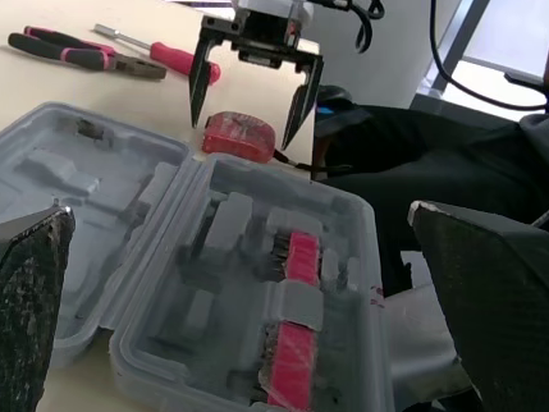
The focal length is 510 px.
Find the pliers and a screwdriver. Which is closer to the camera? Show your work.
Pliers: pixel (40, 42), depth: about 46.8 cm
Screwdriver: pixel (177, 59), depth: about 51.5 cm
Compare the depths: 46.8 < 51.5
Answer: pliers
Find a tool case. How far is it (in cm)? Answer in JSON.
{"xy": [172, 266], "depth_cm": 25.5}
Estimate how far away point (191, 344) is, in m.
0.223
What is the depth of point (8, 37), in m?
0.494
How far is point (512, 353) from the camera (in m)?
0.072
